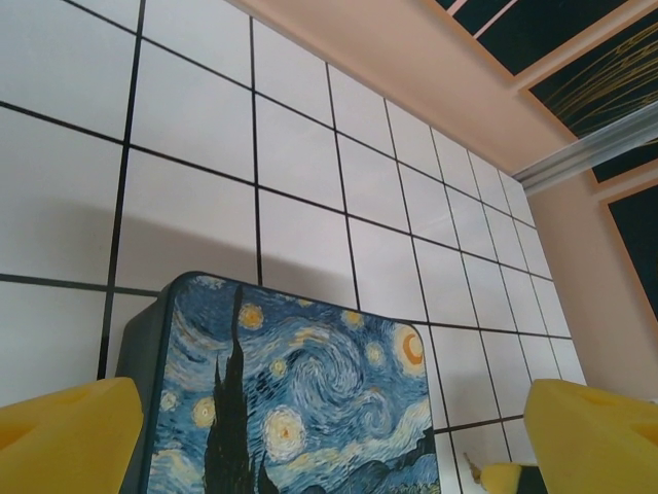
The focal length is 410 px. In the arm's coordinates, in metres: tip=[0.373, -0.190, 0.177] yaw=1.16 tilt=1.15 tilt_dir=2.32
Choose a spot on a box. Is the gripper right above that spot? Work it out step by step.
Box: pixel (298, 401)
Spot straight below the gripper: (171, 430)
Gap right in the picture ≈ 0.059 m
Gap up in the picture ≈ 0.018 m
Picture right, in the arm's axes = (cos(yaw), sin(yaw)) = (cos(1.16), sin(1.16)) = (0.399, 0.917)
Picture up, in the arm's axes = (-sin(yaw), cos(yaw)) = (-0.917, 0.399)
Move = gap right × picture right + gap up × picture up = 0.059 × (0.399, 0.917) + 0.018 × (-0.917, 0.399) = (0.007, 0.061) m
Target = tip + move = (0.373, -0.190) + (0.007, 0.061) = (0.380, -0.129) m
Length of the move = √(0.007² + 0.061²) = 0.061 m
Lined up (within 0.02 m)? 0.061 ≥ 0.02, so no
